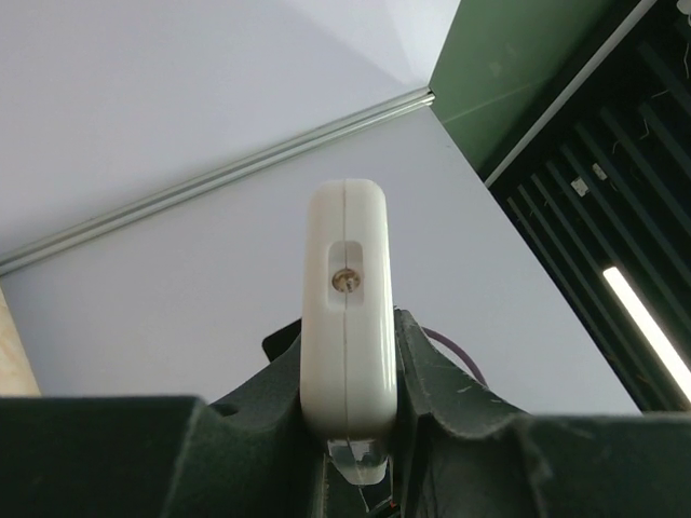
<question>Check whether the point at column 553, row 191 lies at a greater depth than the point at column 147, row 60.</question>
<answer>Yes.</answer>
<question>Find the distance between the point at column 269, row 242 and the camera. A rough figure will do.</question>
<answer>94 cm.</answer>
<question>the point at column 7, row 64 further from lens than the point at column 428, row 159</question>
<answer>No.</answer>
<question>Determine whether the point at column 48, row 499 is located at a distance greater than 6 cm from the camera.</question>
<answer>No.</answer>
<question>Depth estimate for the point at column 665, row 294, please. A rough figure will do.</question>
<answer>203 cm.</answer>
<question>distance from the point at column 428, row 159 to the point at column 269, row 242? A rough figure will do.</question>
<answer>40 cm.</answer>
